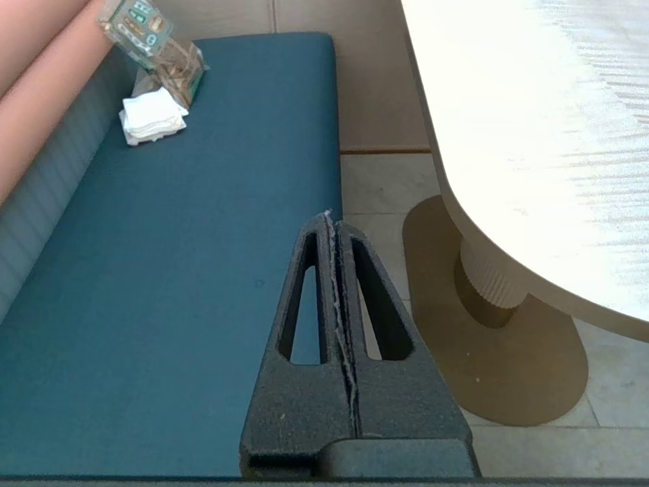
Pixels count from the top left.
Order point (527, 264) and point (544, 318) by distance to the camera: which is closest?
A. point (544, 318) B. point (527, 264)
B
Depth order question: does point (177, 245) come after point (622, 395) going away from the camera?
A. Yes B. No
B
How far away from the viewer does point (119, 223) sit?
A. 59 inches B. 16 inches C. 8 inches D. 30 inches
D
please estimate depth for point (321, 88)
A. 102 inches B. 43 inches C. 66 inches
B
